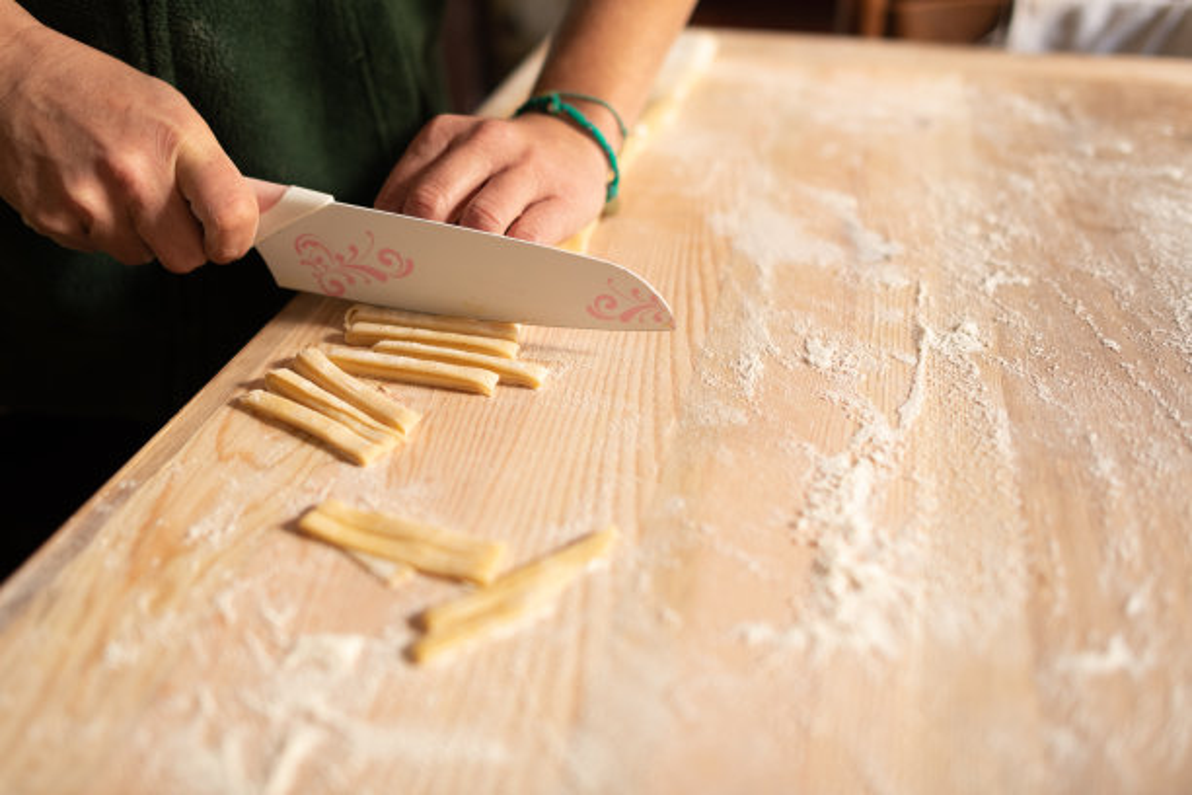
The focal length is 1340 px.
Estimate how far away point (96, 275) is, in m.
0.646
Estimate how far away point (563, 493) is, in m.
0.491
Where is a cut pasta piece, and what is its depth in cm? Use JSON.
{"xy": [507, 597], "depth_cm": 44.8}
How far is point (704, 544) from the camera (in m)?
0.471
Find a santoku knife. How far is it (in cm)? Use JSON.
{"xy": [447, 269], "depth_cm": 55.7}
